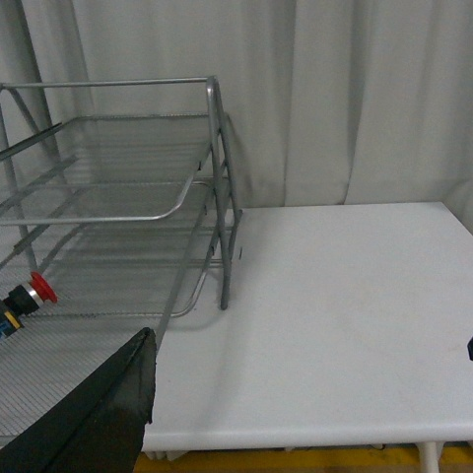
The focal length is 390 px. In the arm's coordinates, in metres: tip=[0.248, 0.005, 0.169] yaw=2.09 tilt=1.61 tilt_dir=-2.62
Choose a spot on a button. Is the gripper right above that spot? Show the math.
Button: at (2, 308)
Spot straight below the gripper: below the picture
Error right in the picture ≈ -0.253 m
Error up in the picture ≈ 0.201 m
Picture right, in the arm's axes = (cos(yaw), sin(yaw)) = (cos(2.09), sin(2.09)) = (-0.496, 0.868)
Picture up, in the arm's axes = (-sin(yaw), cos(yaw)) = (-0.868, -0.496)
Move = error right * picture right + error up * picture up = -0.253 * (-0.496, 0.868) + 0.201 * (-0.868, -0.496) = (-0.049, -0.319) m
Target = tip + move = (0.248, 0.005) + (-0.049, -0.319) = (0.199, -0.314) m
Distance to move = sqrt((-0.049)^2 + (-0.319)^2) = 0.323 m
Lined up (within 0.02 m)? 0.323 >= 0.02, so no
